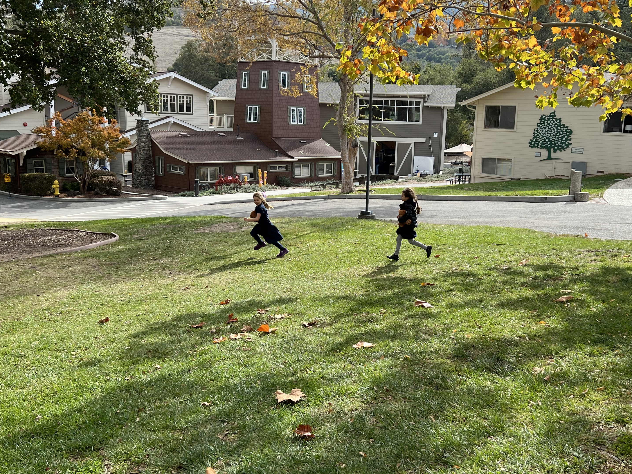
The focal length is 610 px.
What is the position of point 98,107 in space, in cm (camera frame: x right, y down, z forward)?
(-598, -358, 1765)

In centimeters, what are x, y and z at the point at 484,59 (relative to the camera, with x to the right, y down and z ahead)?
(298, -312, 1074)

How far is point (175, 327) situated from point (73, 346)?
3.69 ft

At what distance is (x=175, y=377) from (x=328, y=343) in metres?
1.55

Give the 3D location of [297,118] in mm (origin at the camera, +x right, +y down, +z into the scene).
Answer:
(-1549, -10507, 55025)

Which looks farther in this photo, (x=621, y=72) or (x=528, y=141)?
(x=528, y=141)

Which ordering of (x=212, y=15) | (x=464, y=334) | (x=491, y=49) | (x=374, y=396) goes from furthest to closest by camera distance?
(x=212, y=15) > (x=491, y=49) > (x=464, y=334) > (x=374, y=396)

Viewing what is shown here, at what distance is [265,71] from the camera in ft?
174

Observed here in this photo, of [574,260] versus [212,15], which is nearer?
[574,260]

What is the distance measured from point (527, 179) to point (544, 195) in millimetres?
12204

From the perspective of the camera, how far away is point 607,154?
34.9 meters

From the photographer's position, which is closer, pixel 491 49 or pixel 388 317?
pixel 388 317

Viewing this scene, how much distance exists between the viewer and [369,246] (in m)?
13.8

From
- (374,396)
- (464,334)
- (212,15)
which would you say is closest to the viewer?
(374,396)

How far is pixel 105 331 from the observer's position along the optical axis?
7496mm

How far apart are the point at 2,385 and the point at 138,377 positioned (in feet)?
3.93

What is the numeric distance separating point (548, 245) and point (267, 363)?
27.8ft

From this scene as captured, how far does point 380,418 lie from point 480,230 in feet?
39.8

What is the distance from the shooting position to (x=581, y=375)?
4942 millimetres

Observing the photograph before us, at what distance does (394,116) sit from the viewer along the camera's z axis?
56977mm

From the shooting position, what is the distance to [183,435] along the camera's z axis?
4.37 meters

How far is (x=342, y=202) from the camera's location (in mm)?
29836

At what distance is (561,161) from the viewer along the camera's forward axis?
36356 mm
